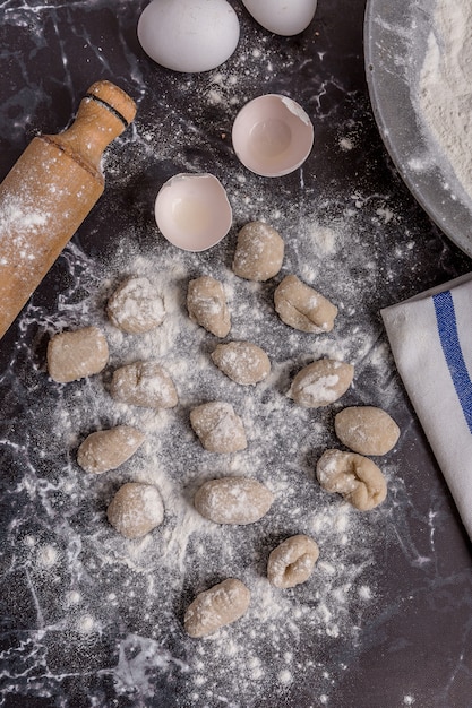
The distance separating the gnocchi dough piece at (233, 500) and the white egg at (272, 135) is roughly 20.0 cm.
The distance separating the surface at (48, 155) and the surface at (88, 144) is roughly 2.2 cm.
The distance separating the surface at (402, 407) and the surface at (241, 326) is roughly 10.2 cm.
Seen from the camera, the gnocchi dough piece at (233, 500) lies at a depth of 60.1 cm.
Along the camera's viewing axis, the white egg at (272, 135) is 60.5 cm out.
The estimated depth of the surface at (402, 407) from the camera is 62.8 cm.
